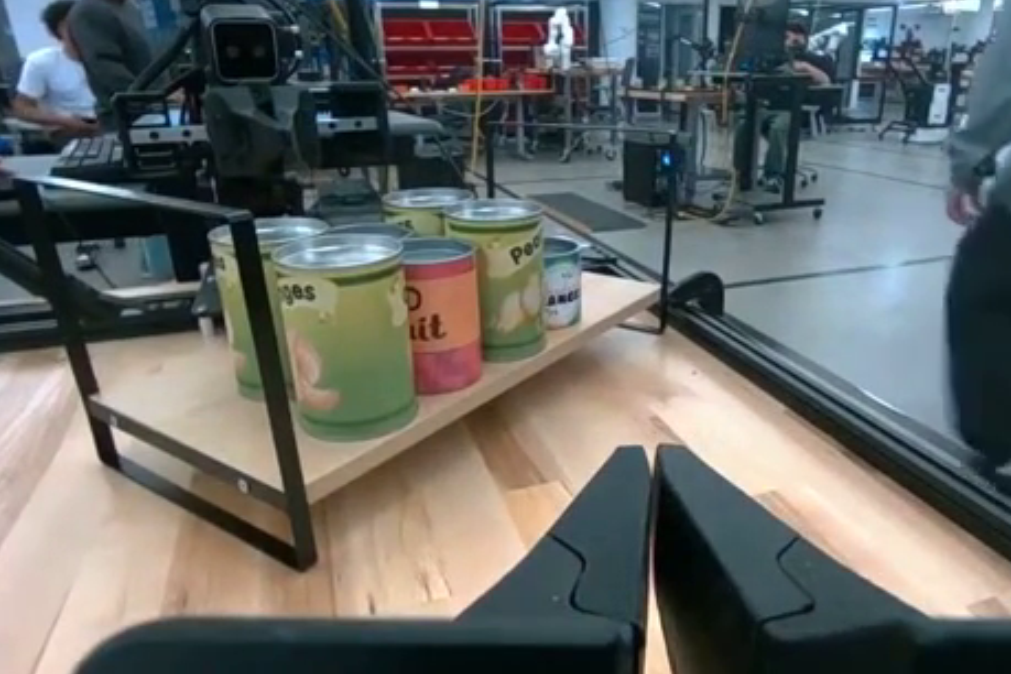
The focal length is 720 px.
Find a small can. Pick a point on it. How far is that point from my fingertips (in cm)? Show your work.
Where the fingertips would meet: at (651, 477), depth ≈ 10.9 cm
Small can: at (443, 285), depth ≈ 41.6 cm
Forward = object depth − fingertip depth = 41.6 − 10.9 = 30.7 cm
Right of the fingertips ≈ -9.1 cm
Down from the fingertips ≈ -5.9 cm
Straight-line distance = √(forward² + right² + down²) = √(30.7² + (-9.1)² + (-5.9)²) = 32.6 cm
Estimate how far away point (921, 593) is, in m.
0.319
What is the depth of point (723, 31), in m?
3.577
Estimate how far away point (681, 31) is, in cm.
363.0
